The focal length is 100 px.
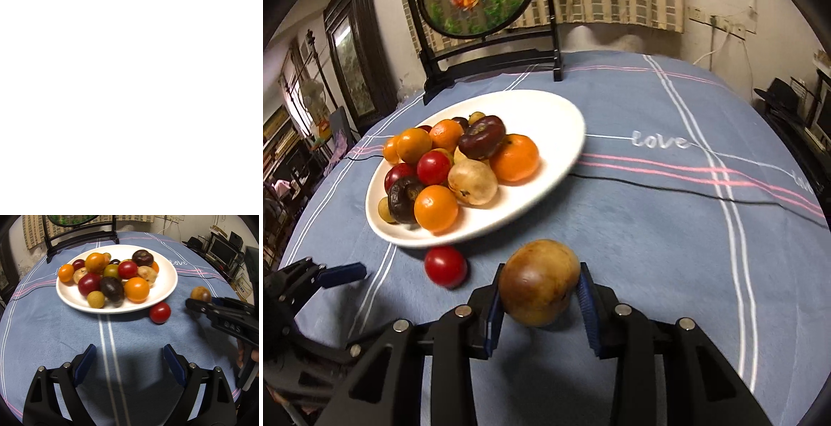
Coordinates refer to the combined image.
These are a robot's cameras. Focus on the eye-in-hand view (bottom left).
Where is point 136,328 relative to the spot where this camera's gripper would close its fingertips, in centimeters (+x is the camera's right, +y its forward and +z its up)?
(1.0, 1.1, 2.0)

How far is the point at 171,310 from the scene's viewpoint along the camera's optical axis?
161 millimetres

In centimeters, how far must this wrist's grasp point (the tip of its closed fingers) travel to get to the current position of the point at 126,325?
2.6

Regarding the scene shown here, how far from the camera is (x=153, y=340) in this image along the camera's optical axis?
13.2 centimetres

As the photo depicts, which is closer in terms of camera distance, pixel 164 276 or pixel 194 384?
pixel 194 384

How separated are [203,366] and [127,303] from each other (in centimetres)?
16.0

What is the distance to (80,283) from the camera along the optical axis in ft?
0.438

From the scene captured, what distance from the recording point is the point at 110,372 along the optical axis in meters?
0.107

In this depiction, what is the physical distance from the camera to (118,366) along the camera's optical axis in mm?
112

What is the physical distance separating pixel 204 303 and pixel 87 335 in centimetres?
17.4

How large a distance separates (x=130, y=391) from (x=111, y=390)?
2.2cm

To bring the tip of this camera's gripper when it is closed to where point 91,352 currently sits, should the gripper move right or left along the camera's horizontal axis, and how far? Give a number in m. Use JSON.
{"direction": "left", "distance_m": 0.042}

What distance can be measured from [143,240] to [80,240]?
0.312 metres

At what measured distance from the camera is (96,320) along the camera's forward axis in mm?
144

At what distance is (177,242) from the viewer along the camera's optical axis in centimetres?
42.3

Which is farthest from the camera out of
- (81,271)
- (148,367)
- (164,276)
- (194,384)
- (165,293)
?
(164,276)

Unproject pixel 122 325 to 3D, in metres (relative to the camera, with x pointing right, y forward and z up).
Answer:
(-0.009, 0.142, -0.012)

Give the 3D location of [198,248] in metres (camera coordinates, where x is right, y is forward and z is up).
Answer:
(0.859, 0.777, 0.865)

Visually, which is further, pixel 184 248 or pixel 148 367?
pixel 184 248

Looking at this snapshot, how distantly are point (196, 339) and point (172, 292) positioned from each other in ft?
0.338

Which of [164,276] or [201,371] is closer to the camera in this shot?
[201,371]

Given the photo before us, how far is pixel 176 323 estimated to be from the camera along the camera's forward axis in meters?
0.148

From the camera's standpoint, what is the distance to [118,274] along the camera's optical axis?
15.8 cm

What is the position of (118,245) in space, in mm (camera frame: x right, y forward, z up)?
(-34, 244, 222)

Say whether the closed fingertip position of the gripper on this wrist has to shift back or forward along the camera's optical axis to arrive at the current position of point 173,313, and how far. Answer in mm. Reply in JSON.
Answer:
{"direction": "forward", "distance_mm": 27}

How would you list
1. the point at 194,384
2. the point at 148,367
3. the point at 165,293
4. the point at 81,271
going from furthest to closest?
the point at 81,271, the point at 165,293, the point at 148,367, the point at 194,384

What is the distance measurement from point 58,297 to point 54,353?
0.113m
